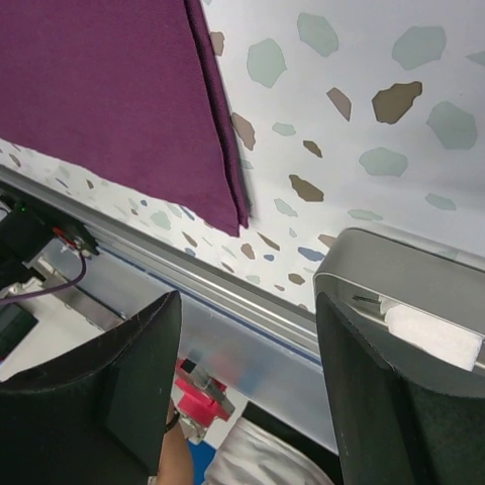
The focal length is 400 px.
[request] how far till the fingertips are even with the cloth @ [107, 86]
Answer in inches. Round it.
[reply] The cloth @ [107, 86]: 5in.
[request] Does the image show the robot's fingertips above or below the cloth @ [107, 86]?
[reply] The robot's fingertips appear below the cloth @ [107, 86] in the image.
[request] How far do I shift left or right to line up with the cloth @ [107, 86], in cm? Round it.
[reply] Best guess: 8cm left.
